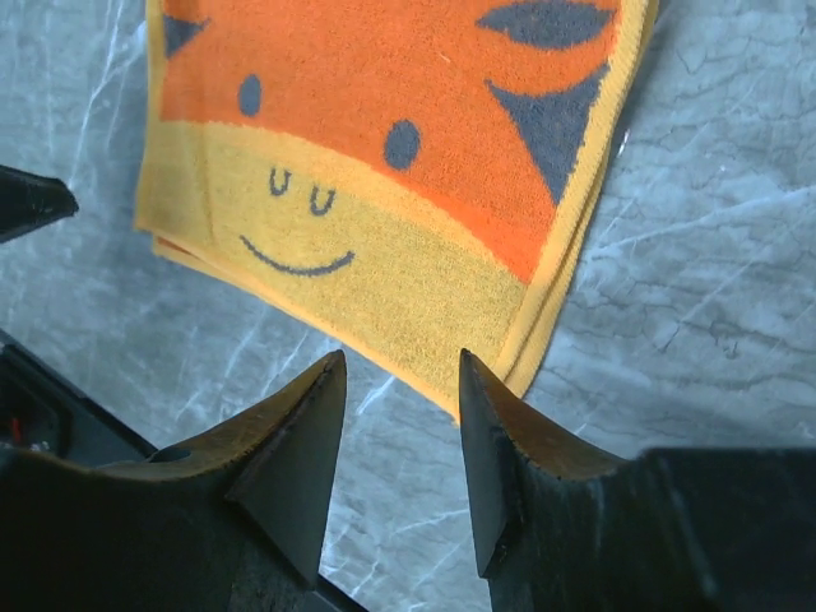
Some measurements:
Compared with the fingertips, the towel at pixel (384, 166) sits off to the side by 0.010 meters to the left.
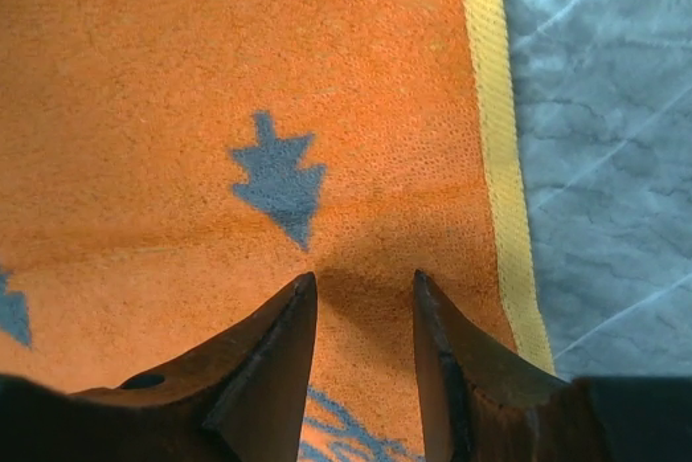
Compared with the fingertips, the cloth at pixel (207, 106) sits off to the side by 0.043 meters to the left.
